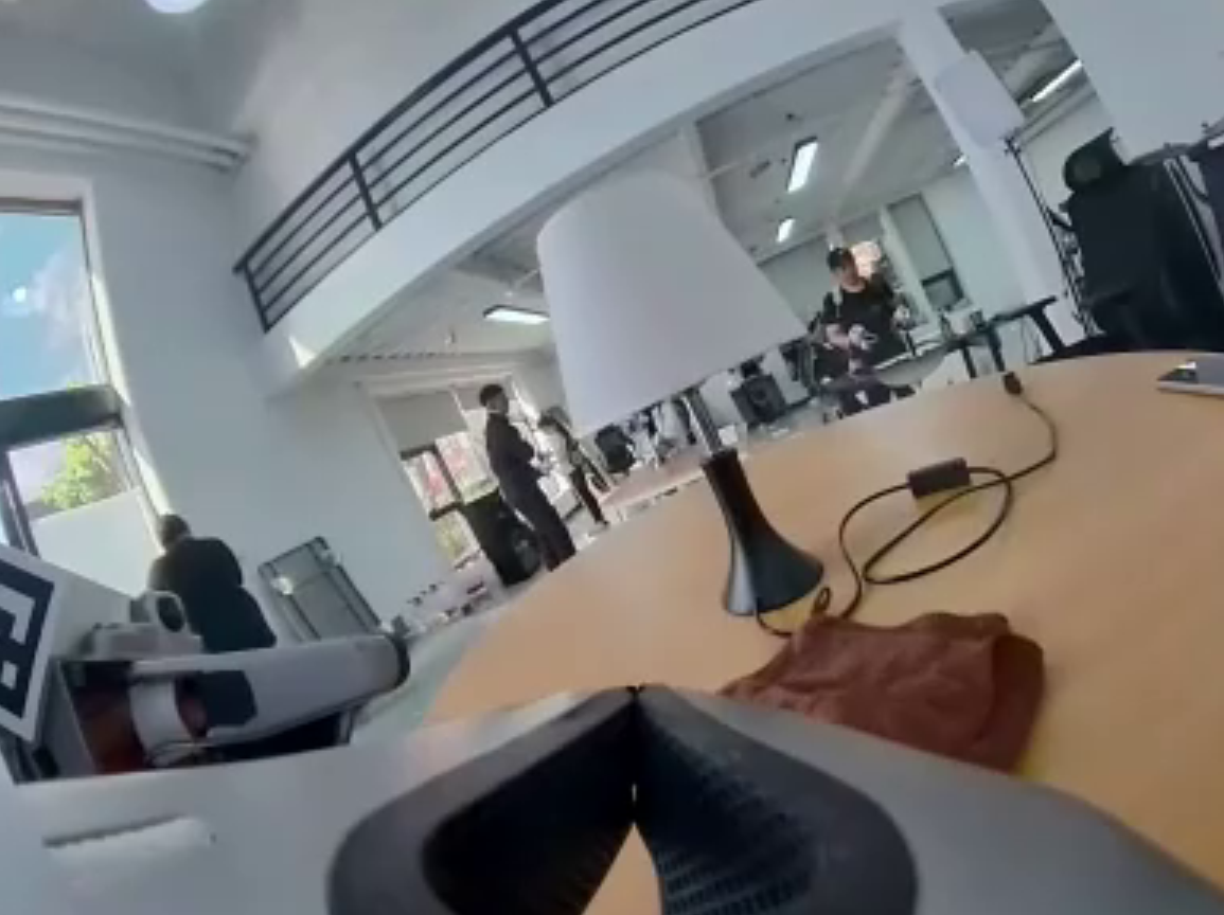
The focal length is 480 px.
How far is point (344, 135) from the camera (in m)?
3.032
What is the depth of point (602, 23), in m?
2.423
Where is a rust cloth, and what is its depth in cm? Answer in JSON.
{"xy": [945, 681], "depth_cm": 19.4}
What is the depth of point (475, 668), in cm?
53.3
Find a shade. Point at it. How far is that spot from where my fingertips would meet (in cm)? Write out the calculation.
Where the fingertips would meet: pixel (612, 680), depth ~ 10.7 cm
Shade: pixel (656, 303), depth ~ 31.2 cm
Ahead = object depth - fingertip depth = 31.2 - 10.7 = 20.5 cm
Right of the fingertips ~ 1.7 cm
Down from the fingertips ~ -15.4 cm
Straight-line distance = sqrt(ahead**2 + right**2 + down**2) = sqrt(20.5**2 + 1.7**2 + (-15.4)**2) = 25.7 cm
